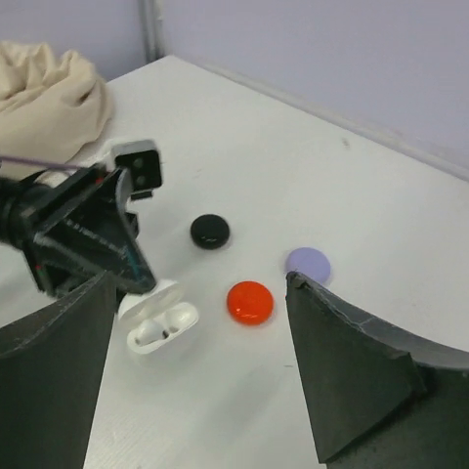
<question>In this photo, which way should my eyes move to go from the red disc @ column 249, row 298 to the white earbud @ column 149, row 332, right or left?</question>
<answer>Left.</answer>
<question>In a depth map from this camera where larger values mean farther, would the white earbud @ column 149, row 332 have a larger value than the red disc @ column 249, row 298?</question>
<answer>No.</answer>
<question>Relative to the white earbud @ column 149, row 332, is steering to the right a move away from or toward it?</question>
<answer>Away from.</answer>
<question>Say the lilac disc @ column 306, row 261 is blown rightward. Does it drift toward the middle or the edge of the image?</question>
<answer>The edge.</answer>
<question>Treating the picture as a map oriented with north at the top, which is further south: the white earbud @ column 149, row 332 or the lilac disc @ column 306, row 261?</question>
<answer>The white earbud.</answer>
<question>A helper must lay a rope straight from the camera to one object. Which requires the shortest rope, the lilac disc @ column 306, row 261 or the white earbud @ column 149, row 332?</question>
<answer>The white earbud.</answer>
